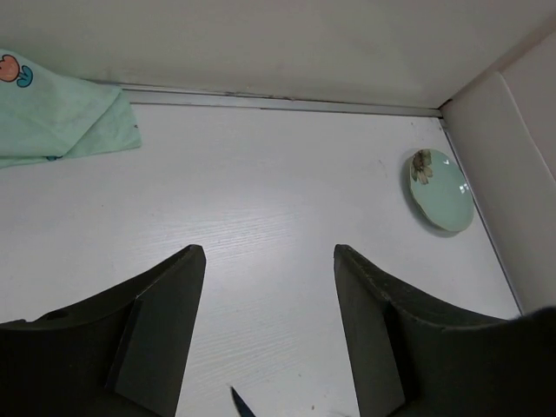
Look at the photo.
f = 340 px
Operator: Give me the depth of the cloth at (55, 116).
Robot: 17.1 inches
Operator: Is the target, the cloth, left or right of where the fingers are?
Robot: Left
